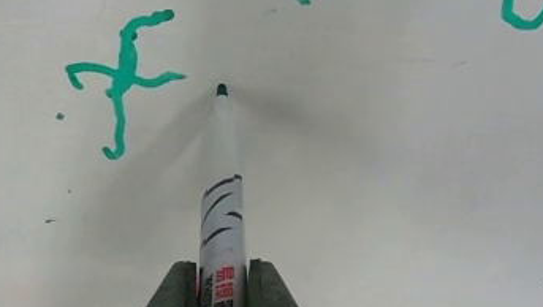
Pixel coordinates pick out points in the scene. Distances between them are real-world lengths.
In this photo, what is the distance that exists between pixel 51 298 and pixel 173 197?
0.223ft

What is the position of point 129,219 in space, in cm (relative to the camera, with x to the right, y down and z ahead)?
(-4.7, 2.1, 22.0)

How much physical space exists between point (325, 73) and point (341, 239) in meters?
0.059

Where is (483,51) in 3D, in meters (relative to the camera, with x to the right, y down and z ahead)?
(0.056, -0.027, 0.190)

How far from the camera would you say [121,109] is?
7.78 inches

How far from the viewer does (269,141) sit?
0.201 meters

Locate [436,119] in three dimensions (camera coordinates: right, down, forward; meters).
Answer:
(0.047, -0.009, 0.201)

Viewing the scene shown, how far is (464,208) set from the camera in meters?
0.219

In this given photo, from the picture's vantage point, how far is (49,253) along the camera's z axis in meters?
0.229

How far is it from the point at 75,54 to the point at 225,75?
0.138 ft

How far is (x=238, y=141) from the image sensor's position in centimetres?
20.1

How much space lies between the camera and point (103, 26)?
0.184m

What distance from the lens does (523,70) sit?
194 mm

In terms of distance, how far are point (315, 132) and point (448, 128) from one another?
39 millimetres

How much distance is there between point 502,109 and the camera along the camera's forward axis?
0.200 metres

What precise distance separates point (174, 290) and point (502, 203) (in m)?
0.133

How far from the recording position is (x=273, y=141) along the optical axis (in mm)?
201

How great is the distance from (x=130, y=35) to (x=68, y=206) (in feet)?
0.214
